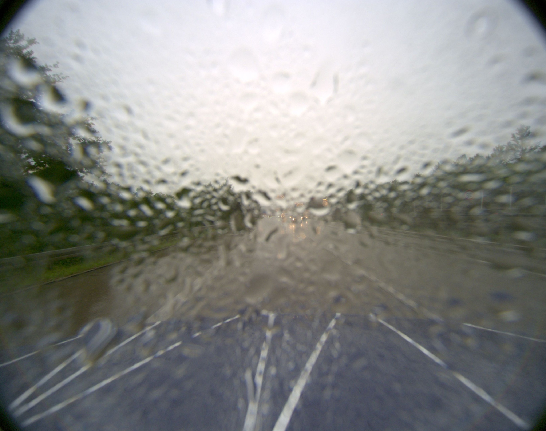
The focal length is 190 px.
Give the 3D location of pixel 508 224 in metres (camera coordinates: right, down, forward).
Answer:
(12.23, 0.34, 10.00)

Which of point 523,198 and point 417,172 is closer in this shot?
point 523,198

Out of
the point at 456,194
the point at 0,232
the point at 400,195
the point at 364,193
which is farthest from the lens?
the point at 364,193

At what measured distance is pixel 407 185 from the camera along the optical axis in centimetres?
5852

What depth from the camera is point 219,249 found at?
9.63 m

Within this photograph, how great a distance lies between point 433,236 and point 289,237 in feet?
28.8

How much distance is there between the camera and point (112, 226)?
3224 centimetres

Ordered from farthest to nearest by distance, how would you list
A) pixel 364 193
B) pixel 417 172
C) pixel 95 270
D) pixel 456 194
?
1. pixel 364 193
2. pixel 417 172
3. pixel 456 194
4. pixel 95 270

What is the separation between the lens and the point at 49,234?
8.69m

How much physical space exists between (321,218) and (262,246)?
3666 cm

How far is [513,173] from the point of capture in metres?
30.6

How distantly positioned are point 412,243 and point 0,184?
1742cm

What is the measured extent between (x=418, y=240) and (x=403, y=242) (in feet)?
4.14

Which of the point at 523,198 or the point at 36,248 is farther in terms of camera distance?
the point at 523,198

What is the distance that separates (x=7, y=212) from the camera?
7014 mm

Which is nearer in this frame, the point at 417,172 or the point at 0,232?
the point at 0,232

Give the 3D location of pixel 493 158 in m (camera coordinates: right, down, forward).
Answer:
(65.50, -17.79, 57.30)

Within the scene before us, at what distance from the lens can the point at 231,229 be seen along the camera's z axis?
76.0 feet

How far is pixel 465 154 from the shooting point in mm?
70389

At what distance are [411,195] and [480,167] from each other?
53.4 ft

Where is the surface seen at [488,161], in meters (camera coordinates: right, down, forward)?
(53.14, -13.90, 47.53)

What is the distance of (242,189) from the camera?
5278 centimetres

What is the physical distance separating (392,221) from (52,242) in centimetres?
2316
